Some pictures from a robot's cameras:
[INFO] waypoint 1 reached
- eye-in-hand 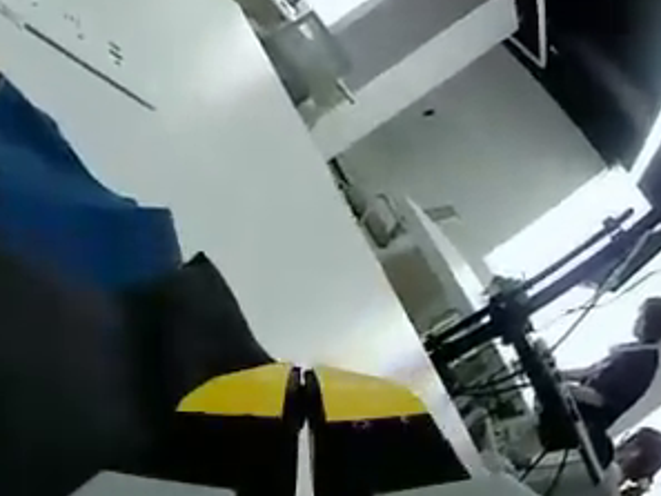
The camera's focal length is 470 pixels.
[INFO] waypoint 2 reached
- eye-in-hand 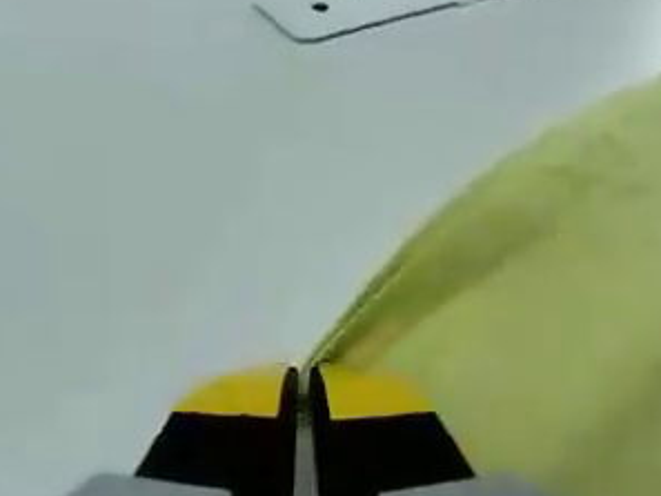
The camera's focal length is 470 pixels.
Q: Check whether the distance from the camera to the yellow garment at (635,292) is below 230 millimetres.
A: yes
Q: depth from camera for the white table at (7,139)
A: 175 millimetres
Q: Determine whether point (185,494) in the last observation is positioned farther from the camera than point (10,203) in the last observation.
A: no
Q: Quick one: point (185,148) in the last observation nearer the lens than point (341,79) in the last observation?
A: yes
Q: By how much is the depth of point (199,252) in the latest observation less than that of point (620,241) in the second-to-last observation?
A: 592 millimetres
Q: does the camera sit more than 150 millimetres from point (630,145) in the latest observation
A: yes
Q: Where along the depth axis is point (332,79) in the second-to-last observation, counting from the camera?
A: 2636 millimetres
